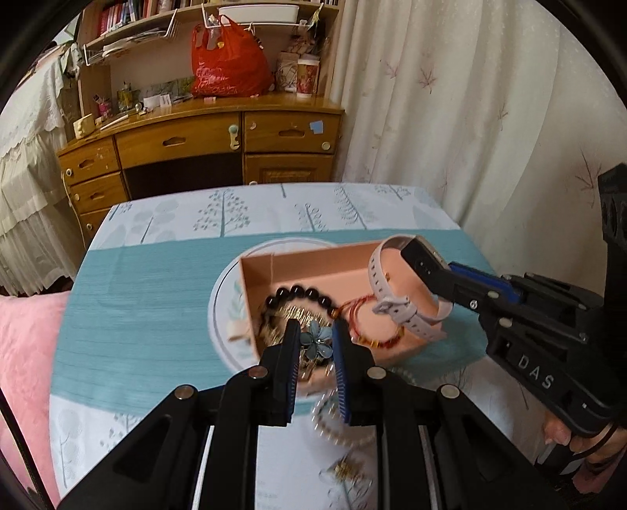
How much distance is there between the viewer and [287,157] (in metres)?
0.808

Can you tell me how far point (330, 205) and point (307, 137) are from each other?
51.6 cm

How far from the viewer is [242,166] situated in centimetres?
80.0

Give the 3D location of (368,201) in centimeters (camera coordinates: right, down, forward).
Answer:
(10.2, -11.5, 41.4)

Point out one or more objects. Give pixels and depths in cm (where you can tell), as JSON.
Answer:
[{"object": "tablecloth", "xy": [157, 298], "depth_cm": 23.5}, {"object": "pink tray", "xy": [314, 271], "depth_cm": 27.2}, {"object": "pearl necklace", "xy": [337, 428]}, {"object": "blue flower hair clip", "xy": [316, 340], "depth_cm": 12.5}, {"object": "black bead bracelet", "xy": [302, 294]}, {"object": "lilac-strapped watch", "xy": [396, 290]}]

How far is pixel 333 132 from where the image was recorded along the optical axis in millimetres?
766

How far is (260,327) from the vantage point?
0.676ft

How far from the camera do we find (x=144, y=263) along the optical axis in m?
0.264

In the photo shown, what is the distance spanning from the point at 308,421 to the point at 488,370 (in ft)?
0.727

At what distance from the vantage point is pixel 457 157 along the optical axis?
15.04 inches

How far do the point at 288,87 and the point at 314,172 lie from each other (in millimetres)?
482

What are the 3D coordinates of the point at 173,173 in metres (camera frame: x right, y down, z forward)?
(-0.521, -0.348, 0.750)

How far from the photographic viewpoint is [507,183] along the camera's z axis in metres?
0.291

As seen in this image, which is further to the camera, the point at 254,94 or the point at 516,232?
the point at 254,94

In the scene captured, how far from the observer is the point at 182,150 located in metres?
0.687

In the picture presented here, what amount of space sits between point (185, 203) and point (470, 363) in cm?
47.5

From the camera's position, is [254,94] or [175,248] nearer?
[175,248]

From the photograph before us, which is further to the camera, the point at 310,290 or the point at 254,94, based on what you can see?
the point at 254,94
